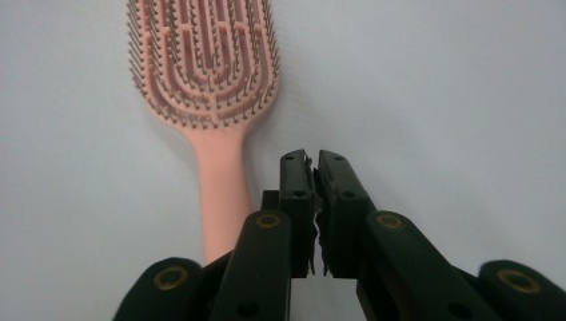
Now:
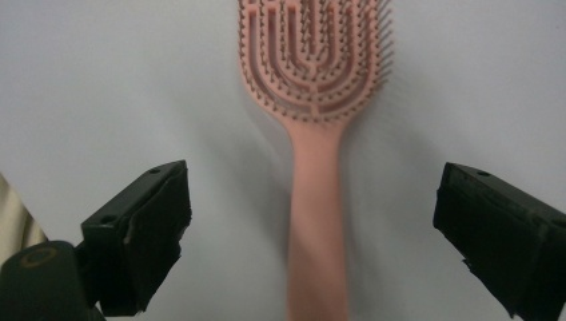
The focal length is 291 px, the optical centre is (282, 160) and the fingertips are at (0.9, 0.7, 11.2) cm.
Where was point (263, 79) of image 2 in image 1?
[163, 96]
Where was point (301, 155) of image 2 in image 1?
[204, 161]
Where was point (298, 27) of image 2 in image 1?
[193, 47]
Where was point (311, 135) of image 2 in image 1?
[212, 140]
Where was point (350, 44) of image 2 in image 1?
[244, 57]
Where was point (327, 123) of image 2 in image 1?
[227, 128]
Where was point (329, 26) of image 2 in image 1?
[222, 43]
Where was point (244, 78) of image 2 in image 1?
[145, 97]
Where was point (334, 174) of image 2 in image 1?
[240, 175]
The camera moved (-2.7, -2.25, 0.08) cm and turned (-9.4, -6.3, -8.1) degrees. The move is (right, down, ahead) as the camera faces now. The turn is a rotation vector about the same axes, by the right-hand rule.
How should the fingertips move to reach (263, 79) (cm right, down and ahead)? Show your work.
In image 1: (163, 96)
Lens distortion: small
Corrected for the turn = (163, 96) rotated by (9.4, 6.3, 8.1) degrees = (207, 33)
Shift in x = 207 - 263 = -56 px
Pixels from centre = 207 - 282 = -75 px
Depth = (focal length * move right - pixels from centre * move ahead) / shift = (291 * (-2.7) - (-75) * 0.08) / (-56) = (-785.7 - (-6)) / (-56) = -779.7 / (-56) = 13.9 cm
Right of the camera = (x - centre x) * depth / focal length = (263 - 282) * 13.9 / 291 = -0.9 cm
Down from the camera = (y - centre y) * depth / focal length = (79 - 160) * 13.9 / 291 = -3.9 cm
Offset = (right, down, depth) - fingertips = (-0.9, -3.9, 13.9) - (0.9, 0.7, 11.2) = (-1.8, -4.6, 2.7) cm
Would the fingertips close on that exact spot? no
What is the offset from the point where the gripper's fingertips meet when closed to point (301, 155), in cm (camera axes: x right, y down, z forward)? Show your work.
In image 1: (204, 161)
Lens distortion: small
Corrected for the turn = (204, 161) rotated by (9.4, 6.3, 8.1) degrees = (240, 105)
Shift in x = 240 - 301 = -61 px
Pixels from centre = 240 - 282 = -42 px
Depth = (focal length * move right - pixels from centre * move ahead) / shift = (291 * (-2.7) - (-42) * 0.08) / (-61) = (-785.7 - (-3.36)) / (-61) = -782.34 / (-61) = 12.8 cm
Right of the camera = (x - centre x) * depth / focal length = (301 - 282) * 12.8 / 291 = 0.8 cm
Down from the camera = (y - centre y) * depth / focal length = (155 - 160) * 12.8 / 291 = -0.2 cm
Offset = (right, down, depth) - fingertips = (0.8, -0.2, 12.8) - (0.9, 0.7, 11.2) = (-0.1, -0.9, 1.6) cm
Would the fingertips close on that exact spot? no
